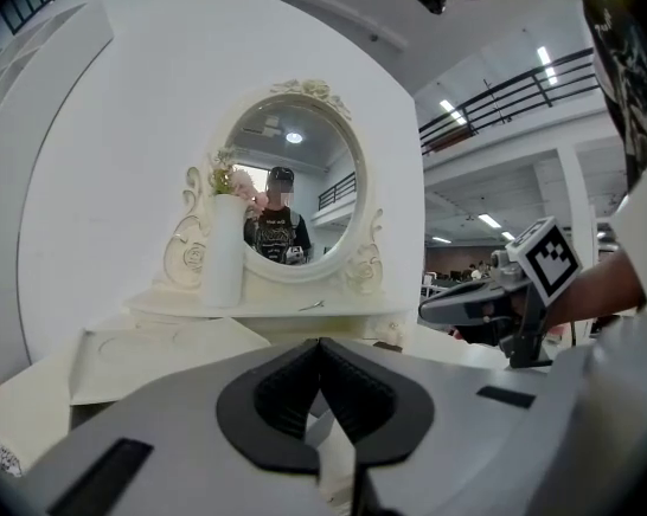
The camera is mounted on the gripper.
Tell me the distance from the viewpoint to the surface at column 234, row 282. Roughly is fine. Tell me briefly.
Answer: Somewhere near 35 cm.
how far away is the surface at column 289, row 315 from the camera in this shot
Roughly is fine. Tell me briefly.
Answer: Looks like 37 cm.
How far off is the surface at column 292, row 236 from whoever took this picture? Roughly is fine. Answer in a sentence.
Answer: It's about 52 cm away.
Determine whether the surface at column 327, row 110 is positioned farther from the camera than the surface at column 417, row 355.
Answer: yes
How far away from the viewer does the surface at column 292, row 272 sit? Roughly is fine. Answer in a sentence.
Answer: The camera is 48 cm from the surface at column 292, row 272.
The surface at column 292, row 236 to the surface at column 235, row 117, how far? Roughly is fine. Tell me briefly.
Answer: Estimated: 39 cm.
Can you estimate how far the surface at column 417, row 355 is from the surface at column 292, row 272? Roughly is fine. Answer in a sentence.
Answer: I get 38 cm.
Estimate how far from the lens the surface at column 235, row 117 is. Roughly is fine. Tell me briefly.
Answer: 39 cm from the camera.
